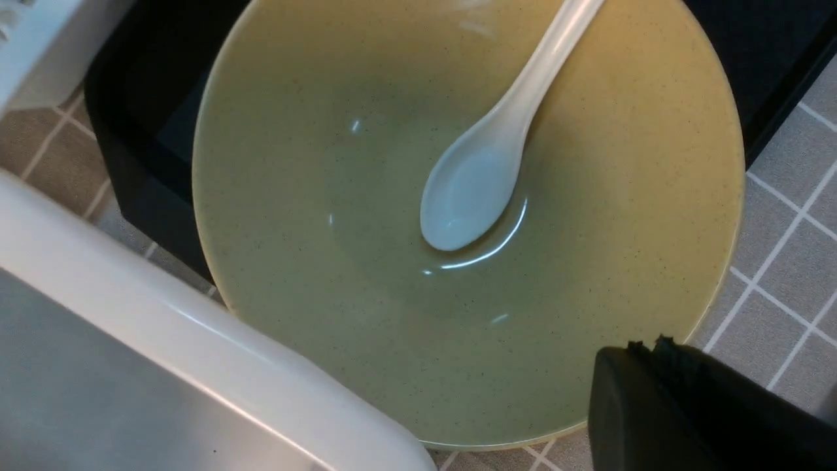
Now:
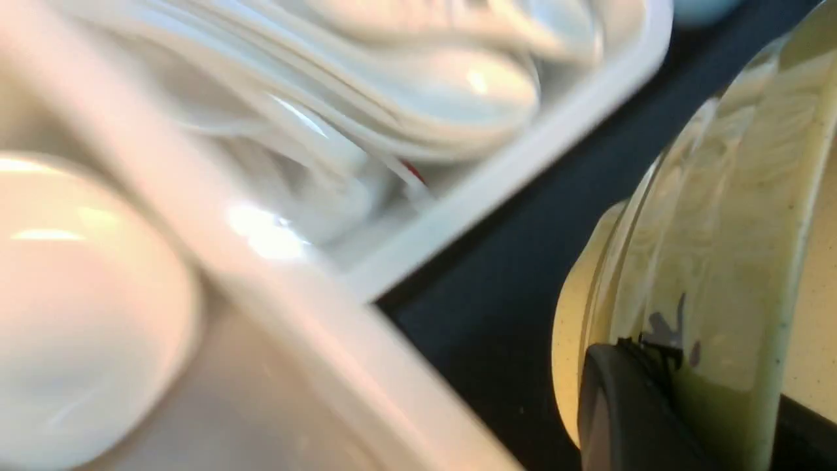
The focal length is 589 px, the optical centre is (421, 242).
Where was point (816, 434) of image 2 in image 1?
on the gripper
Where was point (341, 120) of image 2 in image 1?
out of view
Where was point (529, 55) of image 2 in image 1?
out of view
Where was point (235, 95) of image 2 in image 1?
out of view
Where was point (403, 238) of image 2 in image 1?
[18, 28]
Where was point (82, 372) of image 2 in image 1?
out of view
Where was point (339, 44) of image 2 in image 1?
out of view
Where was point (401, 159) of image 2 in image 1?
out of view
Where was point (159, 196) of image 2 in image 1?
out of view
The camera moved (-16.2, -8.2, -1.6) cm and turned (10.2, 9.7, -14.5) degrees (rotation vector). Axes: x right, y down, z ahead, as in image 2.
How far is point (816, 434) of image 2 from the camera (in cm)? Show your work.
In image 1: it moves with the camera, so can't triangulate
Depth ≈ 8.2 cm
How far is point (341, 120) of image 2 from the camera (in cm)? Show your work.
In image 1: out of view, so can't triangulate
Depth ≈ 24.0 cm
